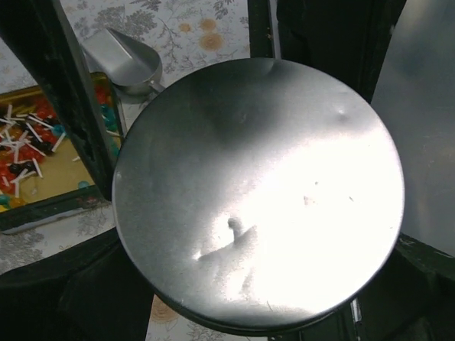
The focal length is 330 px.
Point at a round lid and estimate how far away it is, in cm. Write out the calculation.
Position in the image: (257, 191)
Edges: (148, 279), (369, 106)
Span in the image = sqrt((369 - 148)^2 + (279 - 106)^2) = 281 px
True span ≈ 7.9 cm
Depth = focal length * true span / span in the image = 330 * 7.9 / 281 = 9.3 cm
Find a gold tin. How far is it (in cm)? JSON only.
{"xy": [66, 183], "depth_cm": 41.9}
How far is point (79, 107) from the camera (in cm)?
8.3
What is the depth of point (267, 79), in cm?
10.5
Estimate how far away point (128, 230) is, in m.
0.09
